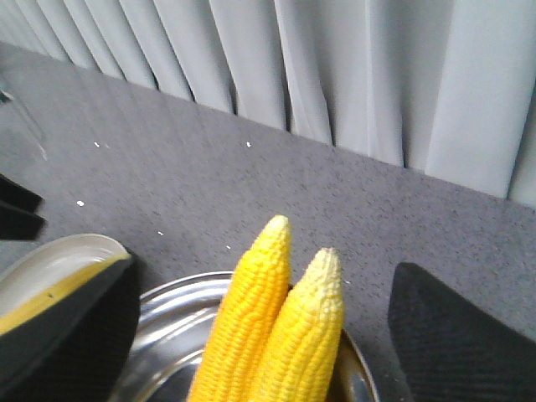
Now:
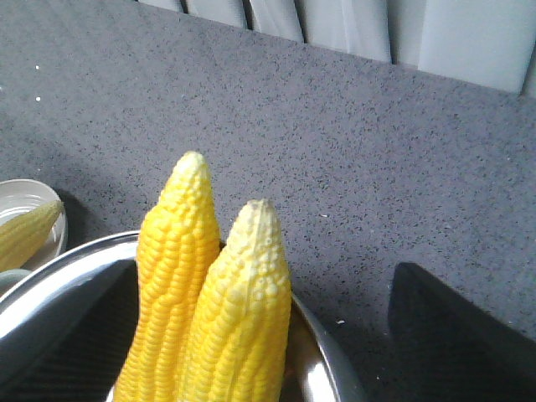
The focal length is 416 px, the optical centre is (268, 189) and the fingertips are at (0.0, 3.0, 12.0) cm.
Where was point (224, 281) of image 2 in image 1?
[303, 299]
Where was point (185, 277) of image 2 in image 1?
[268, 300]
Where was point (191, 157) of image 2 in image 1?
[280, 218]
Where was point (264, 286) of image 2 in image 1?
[330, 305]
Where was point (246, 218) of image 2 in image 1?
[322, 257]
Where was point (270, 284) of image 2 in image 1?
[333, 304]
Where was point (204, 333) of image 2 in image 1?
[285, 336]
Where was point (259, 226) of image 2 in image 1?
[329, 264]
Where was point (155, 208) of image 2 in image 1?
[250, 252]
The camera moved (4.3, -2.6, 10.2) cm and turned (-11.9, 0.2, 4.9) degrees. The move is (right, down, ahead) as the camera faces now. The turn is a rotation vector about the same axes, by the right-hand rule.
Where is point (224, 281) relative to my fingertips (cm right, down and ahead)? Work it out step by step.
Match in image 1: (303, 299)
Lens distortion: small
With the camera's turn undone = (303, 299) rotated by (11.9, -0.2, -4.9) degrees = (306, 207)
Shift in x = 306 − 224 = 82 px
Pixels from centre = 306 − 268 = 38 px
Depth = (focal length × move right − pixels from centre × move ahead) ÷ shift = (416 × 4.3 − 38 × 10.2) ÷ 82 = (1788.8 − 387.6) ÷ 82 = 1401.2 ÷ 82 = 17.1 cm
Right of the camera = (x − centre x) × depth ÷ focal length = (224 − 268) × 17.1 ÷ 416 = -1.8 cm
Down from the camera = (y − centre y) × depth ÷ focal length = (281 − 189) × 17.1 ÷ 416 = 3.8 cm
From the fingertips = (right, down, depth) − fingertips = (-1.8, 3.8, 17.1) − (0.0, 3.0, 12.0) = (-1.8, 0.8, 5.1) cm
Between the fingers? no
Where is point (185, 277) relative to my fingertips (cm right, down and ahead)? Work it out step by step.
Match in image 1: (268, 300)
Lens distortion: small
With the camera's turn undone = (268, 300) rotated by (11.9, -0.2, -4.9) degrees = (272, 211)
Shift in x = 272 − 185 = 87 px
Pixels from centre = 272 − 268 = 4 px
Depth = (focal length × move right − pixels from centre × move ahead) ÷ shift = (416 × 4.3 − 4 × 10.2) ÷ 87 = (1788.8 − 40.8) ÷ 87 = 1748 ÷ 87 = 20.1 cm
Right of the camera = (x − centre x) × depth ÷ focal length = (185 − 268) × 20.1 ÷ 416 = -4.0 cm
Down from the camera = (y − centre y) × depth ÷ focal length = (277 − 189) × 20.1 ÷ 416 = 4.3 cm
From the fingertips = (right, down, depth) − fingertips = (-4.0, 4.3, 20.1) − (0.0, 3.0, 12.0) = (-4.0, 1.3, 8.1) cm
Between the fingers? no
